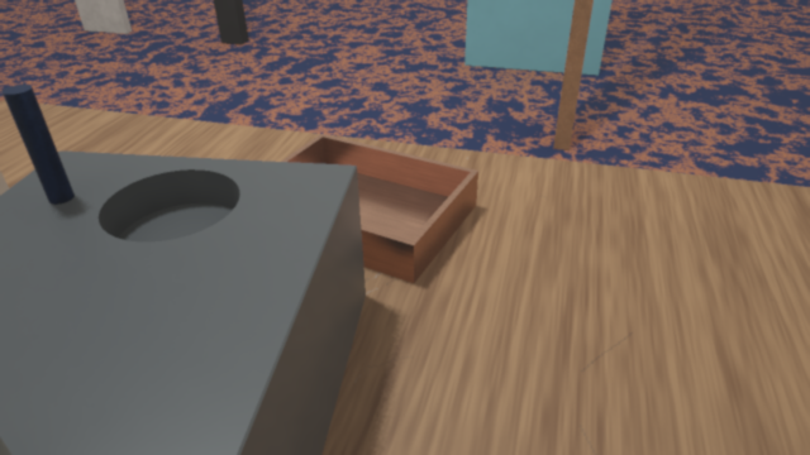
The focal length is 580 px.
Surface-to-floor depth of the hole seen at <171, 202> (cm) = 1.3 cm
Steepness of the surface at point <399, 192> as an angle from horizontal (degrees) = 0°
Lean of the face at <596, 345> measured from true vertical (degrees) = 90°
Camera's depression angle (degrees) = 35°
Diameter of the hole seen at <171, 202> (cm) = 4.2 cm
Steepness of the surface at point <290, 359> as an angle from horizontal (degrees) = 90°
